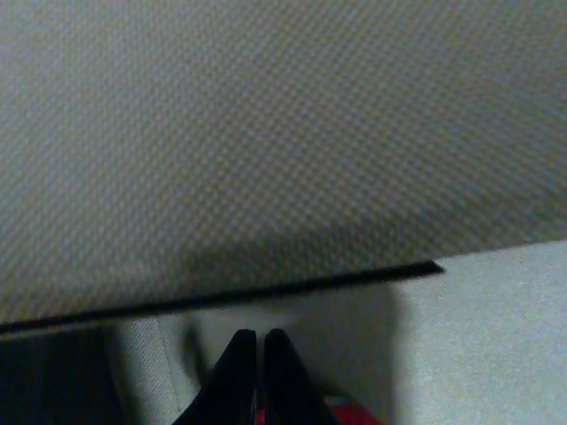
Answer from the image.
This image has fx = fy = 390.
Operator: What's the spatial distance between the spot at <225, 19> and the spot at <442, 135>?
(A) 3.3 in (B) 1.7 in
Robot: B
Operator: Quick one: depth of the spot at <395, 351>?
(A) 5.1 in (B) 3.3 in (C) 8.1 in (D) 12.8 in
Robot: A
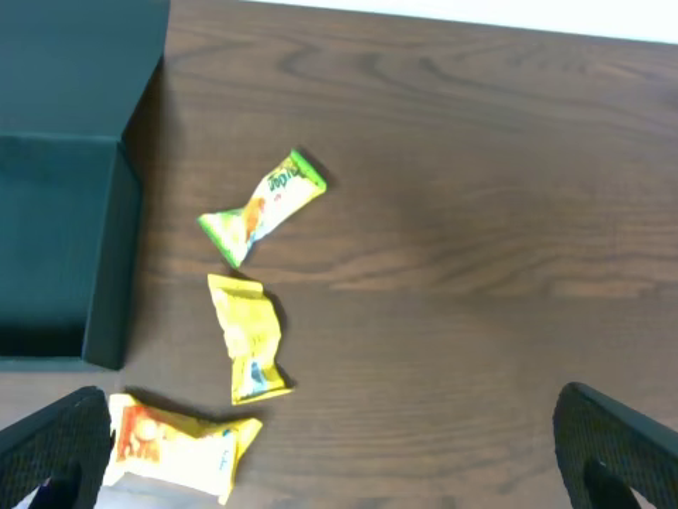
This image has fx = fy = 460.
Operator: What's the spatial distance between the spot at <149, 447> and the spot at <400, 180>?
(A) 22.8 in (B) 4.6 in (C) 7.8 in (D) 13.4 in
Robot: D
Operator: Quick one: depth of the spot at <149, 447>?
(A) 6.4 in (B) 13.6 in (C) 28.7 in (D) 60.9 in
Robot: B
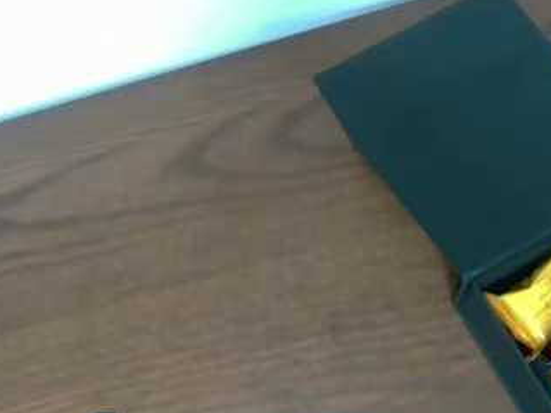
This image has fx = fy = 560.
Operator: What's the spatial distance between the spot at <242, 132> and the spot at <254, 320>?
(A) 2.1 in (B) 3.8 in (C) 6.9 in
Robot: C
Operator: Quick one: depth of the spot at <209, 410>?
(A) 17.6 in (B) 6.1 in (C) 10.4 in
Robot: A
